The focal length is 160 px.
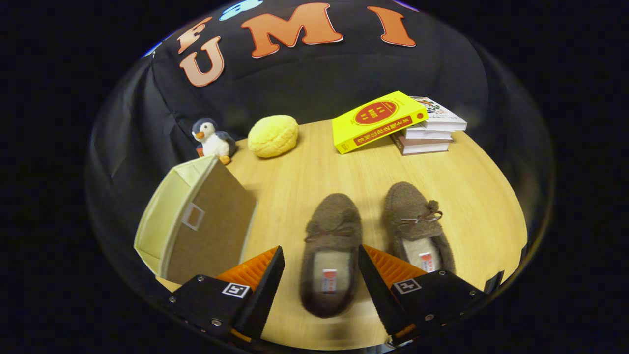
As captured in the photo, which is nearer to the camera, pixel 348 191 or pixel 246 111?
pixel 348 191

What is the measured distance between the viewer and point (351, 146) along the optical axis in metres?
0.399

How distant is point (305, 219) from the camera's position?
0.994 ft

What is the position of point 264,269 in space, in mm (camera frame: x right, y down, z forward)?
(-41, 74, 100)

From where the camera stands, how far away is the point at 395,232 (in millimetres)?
190

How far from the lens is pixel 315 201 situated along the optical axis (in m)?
0.329

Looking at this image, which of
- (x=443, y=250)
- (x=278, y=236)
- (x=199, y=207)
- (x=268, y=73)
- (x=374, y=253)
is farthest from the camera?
(x=268, y=73)

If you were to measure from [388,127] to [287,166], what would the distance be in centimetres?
28.9

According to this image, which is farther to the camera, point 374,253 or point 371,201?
point 371,201

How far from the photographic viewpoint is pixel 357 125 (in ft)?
1.308

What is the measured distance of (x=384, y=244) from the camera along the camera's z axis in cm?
23.3

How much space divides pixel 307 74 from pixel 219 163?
507 millimetres

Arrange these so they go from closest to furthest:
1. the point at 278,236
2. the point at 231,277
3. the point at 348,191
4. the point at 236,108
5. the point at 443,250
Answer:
1. the point at 231,277
2. the point at 443,250
3. the point at 278,236
4. the point at 348,191
5. the point at 236,108

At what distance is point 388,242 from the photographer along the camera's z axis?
0.768 ft

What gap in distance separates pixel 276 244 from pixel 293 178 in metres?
0.188

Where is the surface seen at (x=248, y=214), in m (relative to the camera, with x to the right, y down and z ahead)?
(-0.152, 0.077, 0.320)

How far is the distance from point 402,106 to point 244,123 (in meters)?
0.716

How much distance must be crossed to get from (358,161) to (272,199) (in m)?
0.231

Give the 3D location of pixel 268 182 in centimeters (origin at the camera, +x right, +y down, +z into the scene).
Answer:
(-13.2, -0.2, 40.7)

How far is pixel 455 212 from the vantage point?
0.739 feet

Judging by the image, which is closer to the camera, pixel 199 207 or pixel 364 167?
pixel 199 207

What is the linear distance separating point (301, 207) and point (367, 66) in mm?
597

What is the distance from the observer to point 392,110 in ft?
1.142
